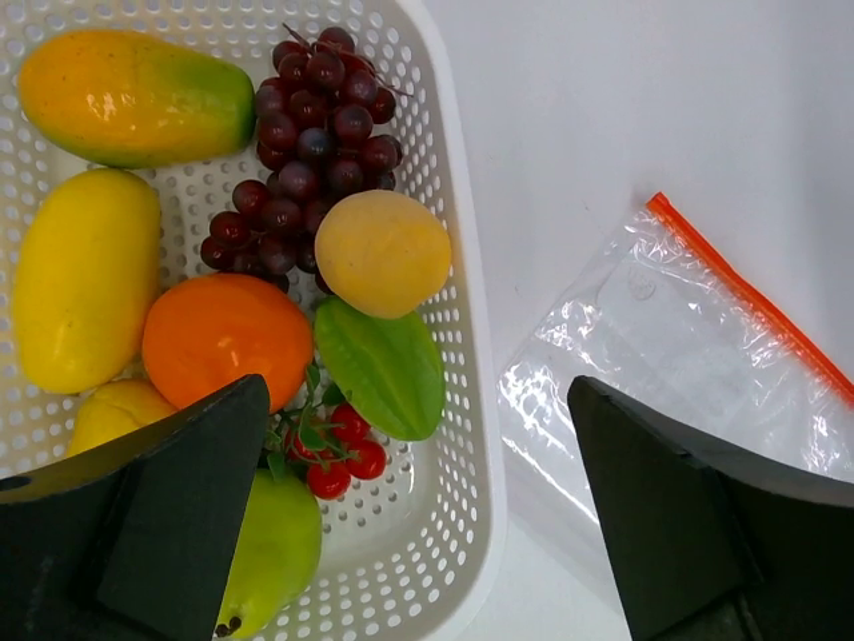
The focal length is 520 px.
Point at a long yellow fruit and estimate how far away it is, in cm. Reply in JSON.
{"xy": [83, 278], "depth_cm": 24.5}
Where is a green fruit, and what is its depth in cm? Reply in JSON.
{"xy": [384, 367], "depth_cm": 27.0}
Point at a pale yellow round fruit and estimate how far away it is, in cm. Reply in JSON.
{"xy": [383, 251], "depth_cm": 23.3}
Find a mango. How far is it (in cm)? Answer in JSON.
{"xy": [134, 96], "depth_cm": 25.2}
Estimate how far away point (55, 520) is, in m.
0.064
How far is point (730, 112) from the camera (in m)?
0.380
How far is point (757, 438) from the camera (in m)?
0.375
